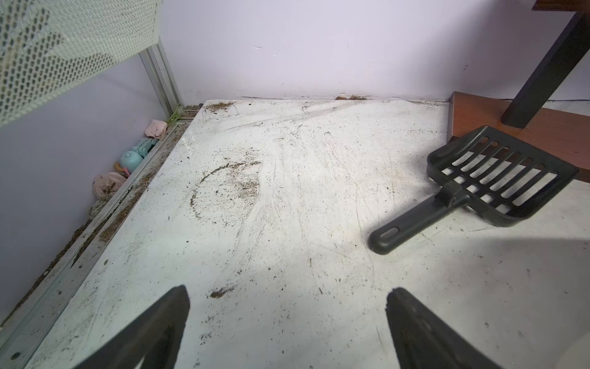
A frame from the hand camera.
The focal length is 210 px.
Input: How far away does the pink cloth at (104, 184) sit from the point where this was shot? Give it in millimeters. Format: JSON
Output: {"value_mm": 291}
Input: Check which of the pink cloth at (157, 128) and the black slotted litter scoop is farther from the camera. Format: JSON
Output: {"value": "pink cloth"}
